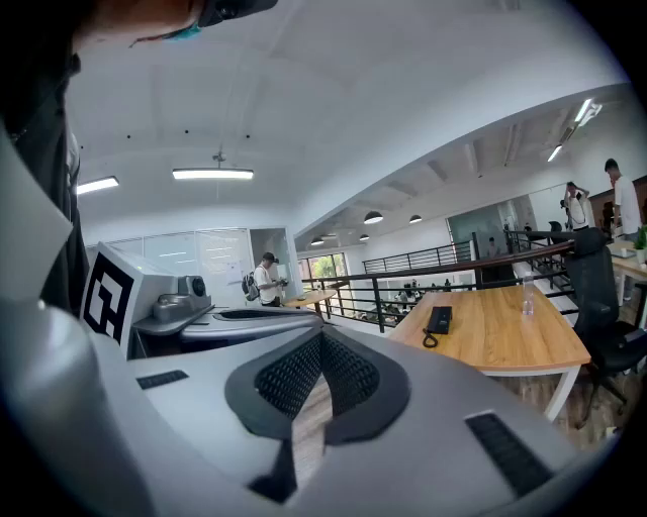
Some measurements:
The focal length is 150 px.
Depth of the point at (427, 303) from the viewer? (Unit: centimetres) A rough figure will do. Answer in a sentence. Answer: Measured from the camera, the point at (427, 303) is 111 centimetres away.
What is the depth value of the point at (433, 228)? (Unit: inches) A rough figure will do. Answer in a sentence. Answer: The z-distance from the camera to the point at (433, 228) is 235 inches.
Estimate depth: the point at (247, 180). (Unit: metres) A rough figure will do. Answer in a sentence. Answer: The z-distance from the camera to the point at (247, 180) is 3.17 metres.
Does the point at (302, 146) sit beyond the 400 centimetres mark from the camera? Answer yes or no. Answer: no
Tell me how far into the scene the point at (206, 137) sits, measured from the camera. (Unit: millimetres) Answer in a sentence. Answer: The distance between the lens and the point at (206, 137) is 1870 millimetres.
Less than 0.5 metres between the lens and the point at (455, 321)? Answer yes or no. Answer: no
